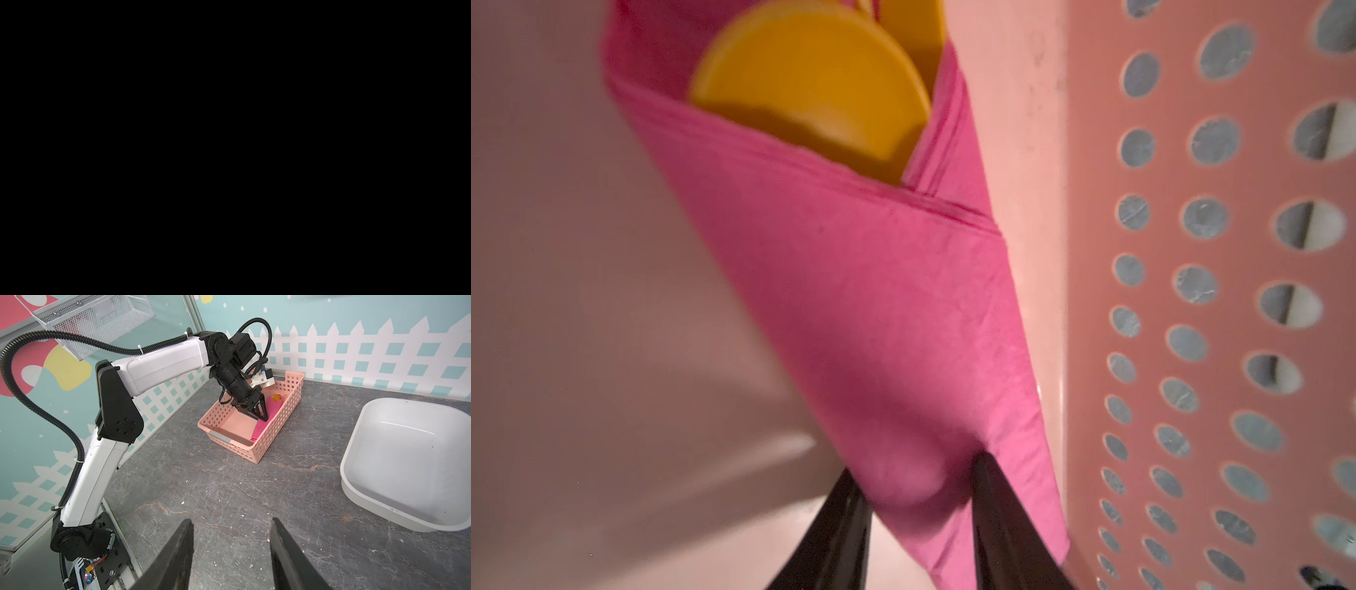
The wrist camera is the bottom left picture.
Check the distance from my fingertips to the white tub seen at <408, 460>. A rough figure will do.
17 inches.

